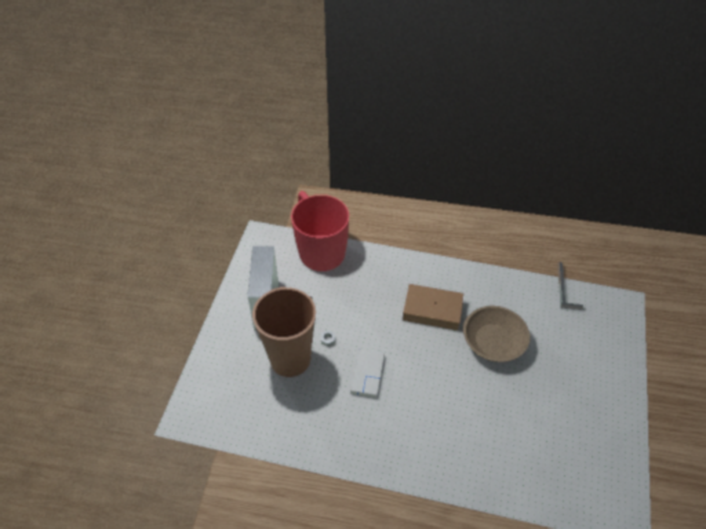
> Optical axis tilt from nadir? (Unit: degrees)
38
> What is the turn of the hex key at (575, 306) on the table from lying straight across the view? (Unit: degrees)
83
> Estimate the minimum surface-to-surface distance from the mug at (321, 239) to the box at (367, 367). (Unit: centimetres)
14.8
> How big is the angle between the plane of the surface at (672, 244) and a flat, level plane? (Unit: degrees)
0
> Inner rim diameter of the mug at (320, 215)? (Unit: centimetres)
8.1
